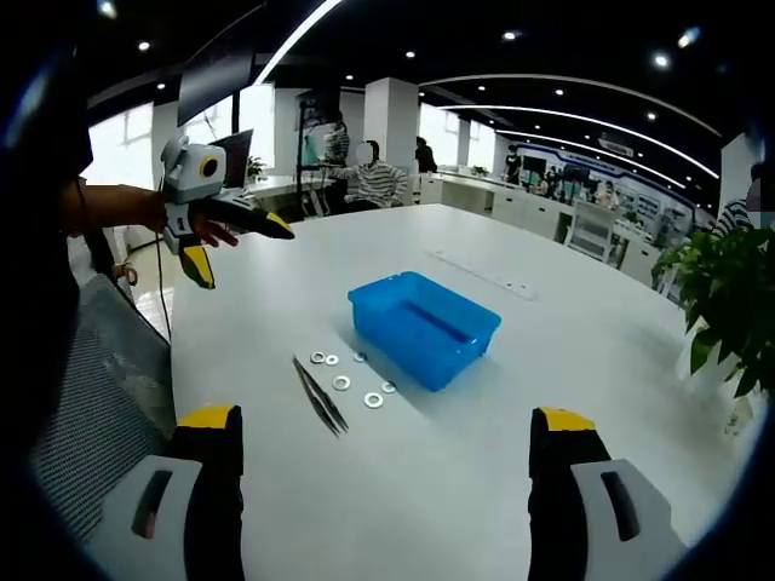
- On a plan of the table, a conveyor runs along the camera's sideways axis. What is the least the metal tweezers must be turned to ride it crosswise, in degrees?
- 37°
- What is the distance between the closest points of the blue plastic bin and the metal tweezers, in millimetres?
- 84 millimetres
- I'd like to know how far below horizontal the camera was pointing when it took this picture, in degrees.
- 29°
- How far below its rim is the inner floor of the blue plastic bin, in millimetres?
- 51 millimetres
